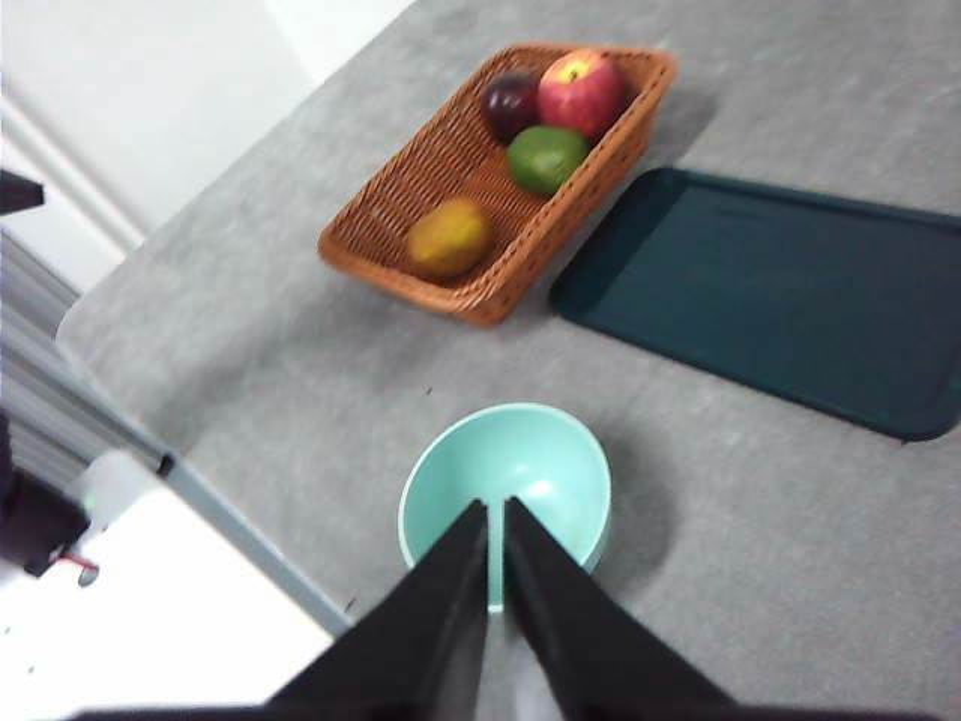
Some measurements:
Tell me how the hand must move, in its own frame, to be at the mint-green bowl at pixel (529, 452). right 0.022 meters / down 0.131 meters / forward 0.260 meters
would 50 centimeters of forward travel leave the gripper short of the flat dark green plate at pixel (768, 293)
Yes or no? no
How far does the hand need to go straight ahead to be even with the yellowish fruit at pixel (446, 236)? about 0.417 meters
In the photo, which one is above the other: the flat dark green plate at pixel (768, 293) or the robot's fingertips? the flat dark green plate at pixel (768, 293)
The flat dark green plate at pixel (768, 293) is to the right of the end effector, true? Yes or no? yes
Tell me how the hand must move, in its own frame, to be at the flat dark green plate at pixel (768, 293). right 0.181 meters / down 0.050 meters / forward 0.328 meters
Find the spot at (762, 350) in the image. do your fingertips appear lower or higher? lower
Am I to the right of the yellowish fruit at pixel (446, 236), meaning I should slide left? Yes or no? yes
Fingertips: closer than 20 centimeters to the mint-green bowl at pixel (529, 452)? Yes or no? no
